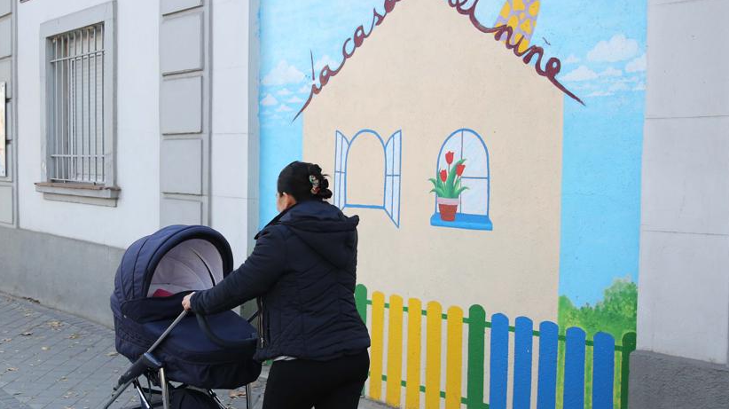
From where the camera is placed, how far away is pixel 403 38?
5.90 meters

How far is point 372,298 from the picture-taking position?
243 inches

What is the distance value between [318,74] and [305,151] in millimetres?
581

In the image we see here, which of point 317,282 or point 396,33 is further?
point 396,33

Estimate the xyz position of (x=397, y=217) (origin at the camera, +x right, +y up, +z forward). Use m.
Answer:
(0.22, -0.09, 5.95)

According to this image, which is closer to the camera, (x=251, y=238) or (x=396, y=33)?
(x=396, y=33)

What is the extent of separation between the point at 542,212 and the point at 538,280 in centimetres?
39

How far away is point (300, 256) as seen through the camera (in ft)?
12.4

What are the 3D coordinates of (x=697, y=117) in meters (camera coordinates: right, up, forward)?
(1.52, 0.40, 4.21)

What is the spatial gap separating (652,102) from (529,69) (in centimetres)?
93

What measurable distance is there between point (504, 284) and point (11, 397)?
3.64 m

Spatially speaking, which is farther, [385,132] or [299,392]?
[385,132]

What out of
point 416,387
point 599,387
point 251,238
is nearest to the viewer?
point 599,387

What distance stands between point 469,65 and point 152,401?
2.73 m

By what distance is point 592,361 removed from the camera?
4843 mm

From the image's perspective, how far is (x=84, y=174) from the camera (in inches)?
381

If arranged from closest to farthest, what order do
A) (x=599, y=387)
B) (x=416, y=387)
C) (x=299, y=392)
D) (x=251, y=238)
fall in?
(x=299, y=392) < (x=599, y=387) < (x=416, y=387) < (x=251, y=238)

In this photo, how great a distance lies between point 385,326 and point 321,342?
7.81 ft

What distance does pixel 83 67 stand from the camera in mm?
9664

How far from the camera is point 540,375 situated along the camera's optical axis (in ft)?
16.7

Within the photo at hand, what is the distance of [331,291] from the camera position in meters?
3.82

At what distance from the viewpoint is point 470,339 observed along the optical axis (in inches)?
215

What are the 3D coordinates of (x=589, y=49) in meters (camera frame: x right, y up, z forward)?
(1.20, 0.83, 4.88)
